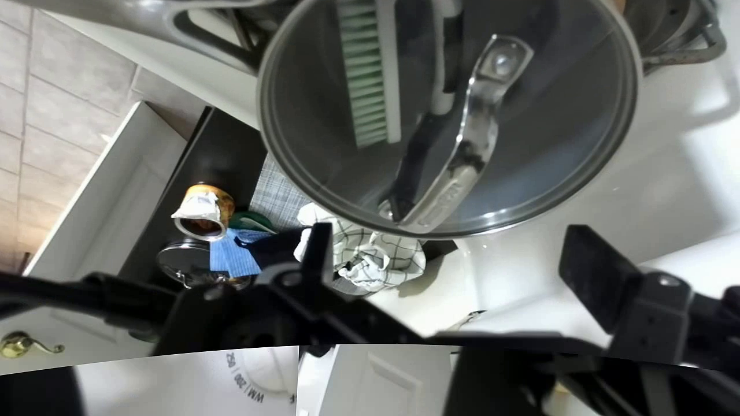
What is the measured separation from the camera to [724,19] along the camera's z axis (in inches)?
11.25

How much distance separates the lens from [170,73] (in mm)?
339

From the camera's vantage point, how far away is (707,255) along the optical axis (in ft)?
0.86

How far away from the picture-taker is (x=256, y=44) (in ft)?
0.97

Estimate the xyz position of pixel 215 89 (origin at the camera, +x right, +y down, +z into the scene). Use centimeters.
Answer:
(-13.1, -10.0, 35.3)

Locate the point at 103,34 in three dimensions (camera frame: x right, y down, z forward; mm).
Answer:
(-200, -131, 316)

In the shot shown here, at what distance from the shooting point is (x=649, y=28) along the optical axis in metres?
0.29

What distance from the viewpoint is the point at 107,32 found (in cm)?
31.5

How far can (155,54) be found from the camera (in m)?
0.33

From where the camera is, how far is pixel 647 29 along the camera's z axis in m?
0.30
